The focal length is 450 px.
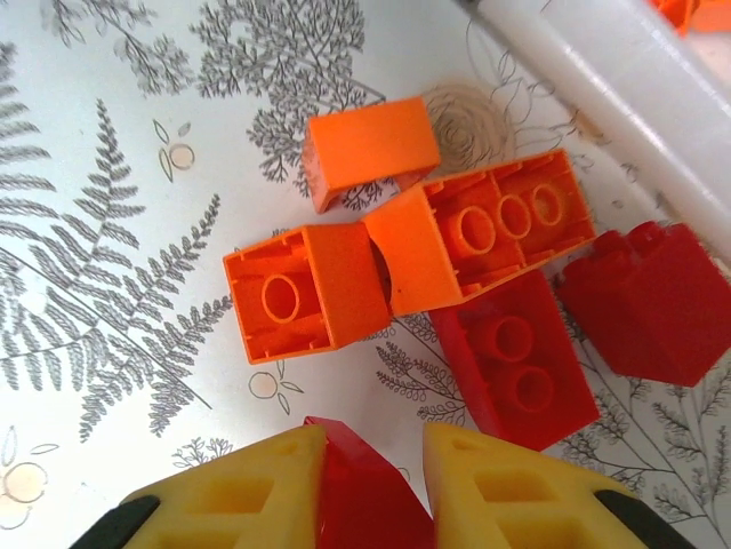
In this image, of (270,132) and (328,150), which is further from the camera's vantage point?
(270,132)

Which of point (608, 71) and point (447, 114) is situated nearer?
point (608, 71)

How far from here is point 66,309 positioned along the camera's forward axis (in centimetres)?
12.5

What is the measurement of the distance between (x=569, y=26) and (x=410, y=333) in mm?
100

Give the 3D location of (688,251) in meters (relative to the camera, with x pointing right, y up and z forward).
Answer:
(0.096, 0.007, 0.132)

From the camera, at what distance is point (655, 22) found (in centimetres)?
12.0

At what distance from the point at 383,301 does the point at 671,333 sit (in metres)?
0.084

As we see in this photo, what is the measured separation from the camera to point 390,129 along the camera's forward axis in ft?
0.382

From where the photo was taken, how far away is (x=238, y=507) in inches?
2.79

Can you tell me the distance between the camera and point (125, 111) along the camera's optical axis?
13.3 centimetres

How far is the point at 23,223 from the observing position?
0.125 meters

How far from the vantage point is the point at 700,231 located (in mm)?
144

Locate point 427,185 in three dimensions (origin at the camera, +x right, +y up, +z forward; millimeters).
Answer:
(15, 22, 111)

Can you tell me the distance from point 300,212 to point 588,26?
98mm

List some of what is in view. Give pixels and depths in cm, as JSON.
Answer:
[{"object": "red lego", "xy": [363, 486], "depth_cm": 8.0}]

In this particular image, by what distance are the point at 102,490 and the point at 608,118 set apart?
0.182m

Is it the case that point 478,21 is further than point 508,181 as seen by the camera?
Yes

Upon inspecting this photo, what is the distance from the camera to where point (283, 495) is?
63 mm
